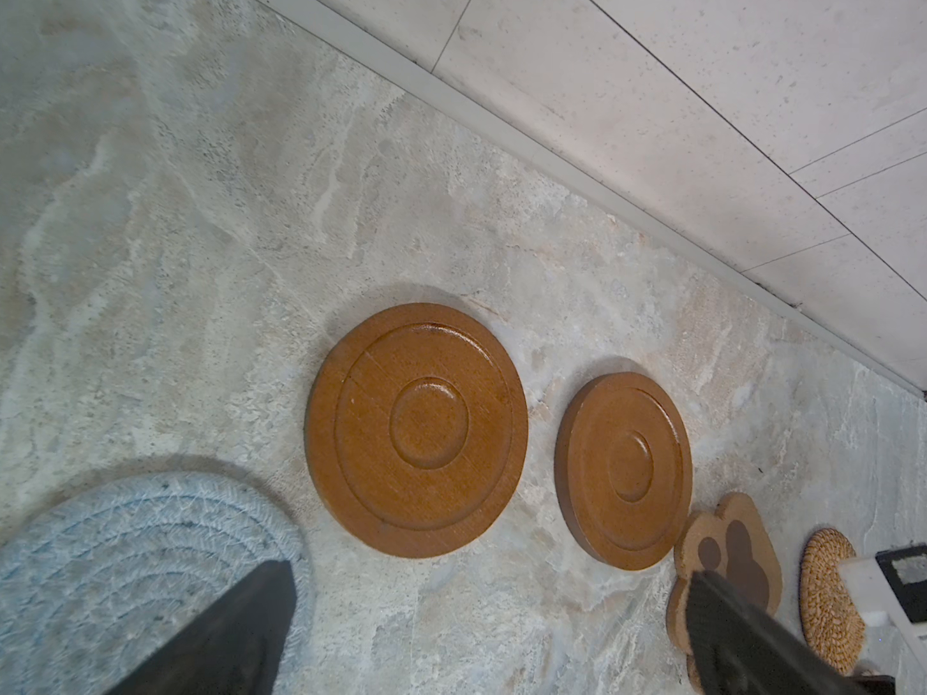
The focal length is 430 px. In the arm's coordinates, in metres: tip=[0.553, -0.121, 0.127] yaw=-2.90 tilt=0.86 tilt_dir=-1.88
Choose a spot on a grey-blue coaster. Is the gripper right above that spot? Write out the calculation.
Grey-blue coaster: pixel (106, 576)
Going straight down, the gripper lands at: (357, 519)
Gap right in the image ~ -0.082 m
Gap up in the image ~ -0.013 m
Image right, in the arm's axes = (cos(yaw), sin(yaw)) = (cos(-2.90), sin(-2.90)) = (-0.971, -0.239)
Image up, in the arm's axes = (-sin(yaw), cos(yaw)) = (0.239, -0.971)
Move = gap right * image right + gap up * image up = -0.082 * (-0.971, -0.239) + (-0.013) * (0.239, -0.971) = (0.077, 0.032) m
New position = tip + move = (0.553, -0.121) + (0.077, 0.032) = (0.630, -0.089) m
Length of the move = sqrt(0.077**2 + 0.032**2) = 0.083 m
Lined up (within 0.02 m)? 0.083 >= 0.02, so no
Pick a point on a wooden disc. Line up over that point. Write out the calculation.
Wooden disc: pixel (416, 428)
Going straight down, the gripper lands at: (357, 519)
Gap right in the image ~ 0.024 m
Gap up in the image ~ 0.035 m
Image right, in the arm's axes = (cos(yaw), sin(yaw)) = (cos(-2.90), sin(-2.90)) = (-0.971, -0.239)
Image up, in the arm's axes = (-sin(yaw), cos(yaw)) = (0.239, -0.971)
Move = gap right * image right + gap up * image up = 0.024 * (-0.971, -0.239) + 0.035 * (0.239, -0.971) = (-0.015, -0.040) m
New position = tip + move = (0.553, -0.121) + (-0.015, -0.040) = (0.538, -0.161) m
Length of the move = sqrt((-0.015)**2 + (-0.040)**2) = 0.043 m
Lined up to begin with (within 0.02 m)? 0.043 >= 0.02, so no
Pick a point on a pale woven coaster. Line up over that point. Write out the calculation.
Pale woven coaster: pixel (833, 627)
Going straight down, the gripper lands at: (357, 519)
Gap right in the image ~ 0.409 m
Gap up in the image ~ -0.114 m
Image right, in the arm's axes = (cos(yaw), sin(yaw)) = (cos(-2.90), sin(-2.90)) = (-0.971, -0.239)
Image up, in the arm's axes = (-sin(yaw), cos(yaw)) = (0.239, -0.971)
Move = gap right * image right + gap up * image up = 0.409 * (-0.971, -0.239) + (-0.114) * (0.239, -0.971) = (-0.424, 0.013) m
New position = tip + move = (0.553, -0.121) + (-0.424, 0.013) = (0.129, -0.108) m
Length of the move = sqrt((-0.424)**2 + 0.013**2) = 0.424 m
Lined up to begin with (within 0.02 m)? 0.424 >= 0.02, so no
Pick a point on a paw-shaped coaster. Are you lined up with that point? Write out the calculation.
Paw-shaped coaster: pixel (726, 544)
Going straight down, the gripper lands at: (357, 519)
Gap right in the image ~ 0.263 m
Gap up in the image ~ -0.038 m
Image right, in the arm's axes = (cos(yaw), sin(yaw)) = (cos(-2.90), sin(-2.90)) = (-0.971, -0.239)
Image up, in the arm's axes = (-sin(yaw), cos(yaw)) = (0.239, -0.971)
Move = gap right * image right + gap up * image up = 0.263 * (-0.971, -0.239) + (-0.038) * (0.239, -0.971) = (-0.264, -0.026) m
New position = tip + move = (0.553, -0.121) + (-0.264, -0.026) = (0.289, -0.147) m
Length of the move = sqrt((-0.264)**2 + (-0.026)**2) = 0.265 m
Lined up (within 0.02 m)? 0.265 >= 0.02, so no
